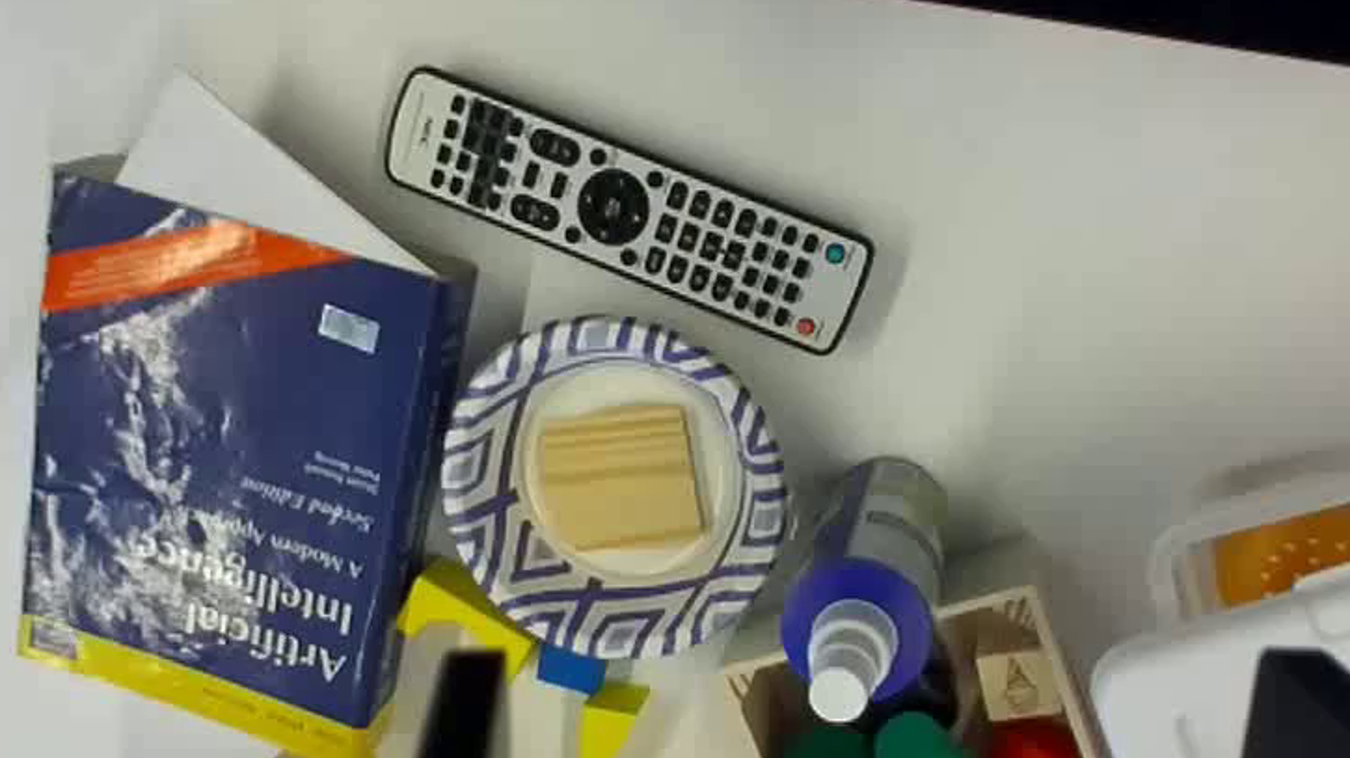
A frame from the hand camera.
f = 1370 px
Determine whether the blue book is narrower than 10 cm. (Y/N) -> N.
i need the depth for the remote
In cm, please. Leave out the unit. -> 55.9
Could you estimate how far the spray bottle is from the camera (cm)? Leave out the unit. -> 45.7
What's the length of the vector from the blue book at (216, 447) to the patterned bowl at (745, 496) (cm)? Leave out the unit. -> 23.5
